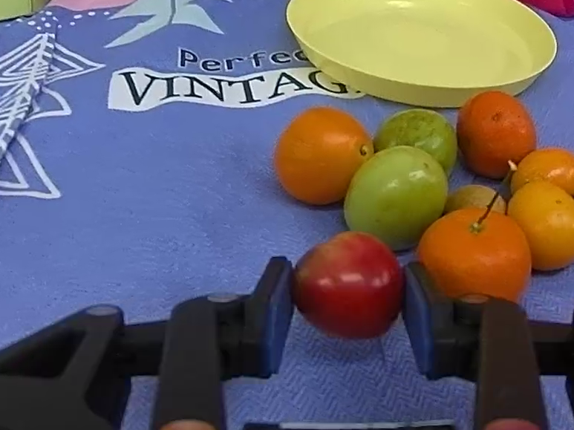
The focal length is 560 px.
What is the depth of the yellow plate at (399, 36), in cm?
36.9
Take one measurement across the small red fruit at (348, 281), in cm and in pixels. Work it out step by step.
Actual span ≈ 2.8 cm
Edges: (344, 337), (352, 232)
Apparent span = √((352 - 344)² + (337 - 232)²) = 105 px
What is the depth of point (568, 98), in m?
0.328
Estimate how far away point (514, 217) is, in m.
0.201
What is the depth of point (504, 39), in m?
0.388
